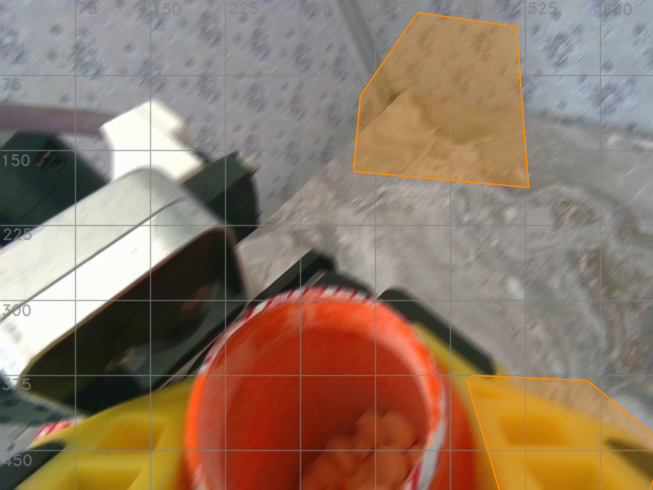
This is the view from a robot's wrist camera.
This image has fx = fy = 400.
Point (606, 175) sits 476 millimeters from the camera.
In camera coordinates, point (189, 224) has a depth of 71 millimeters.
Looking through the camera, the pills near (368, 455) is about 102 millimeters away.
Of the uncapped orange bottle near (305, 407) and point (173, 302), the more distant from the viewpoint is the uncapped orange bottle near (305, 407).
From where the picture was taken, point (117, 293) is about 63 millimeters away.
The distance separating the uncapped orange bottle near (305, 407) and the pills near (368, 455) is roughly 21 millimeters.
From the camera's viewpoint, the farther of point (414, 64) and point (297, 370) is point (414, 64).
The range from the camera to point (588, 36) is 463 millimeters.
